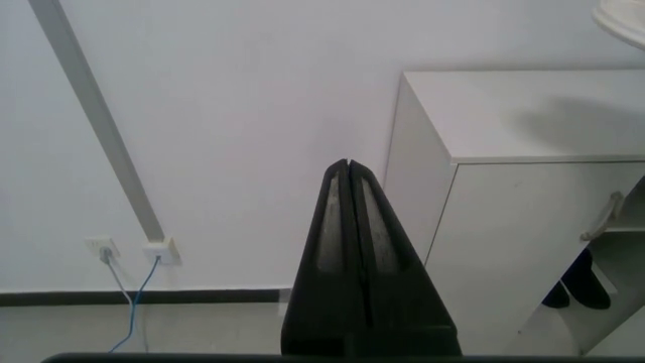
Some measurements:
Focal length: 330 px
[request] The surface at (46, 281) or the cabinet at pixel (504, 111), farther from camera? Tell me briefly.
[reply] It would be the surface at (46, 281).
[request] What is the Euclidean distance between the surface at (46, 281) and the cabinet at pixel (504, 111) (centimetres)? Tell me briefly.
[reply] Close to 115.6 centimeters.
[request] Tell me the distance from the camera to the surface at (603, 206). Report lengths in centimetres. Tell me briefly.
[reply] I'd say 39.9 centimeters.
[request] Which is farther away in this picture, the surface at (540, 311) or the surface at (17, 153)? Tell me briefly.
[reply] It's the surface at (540, 311).
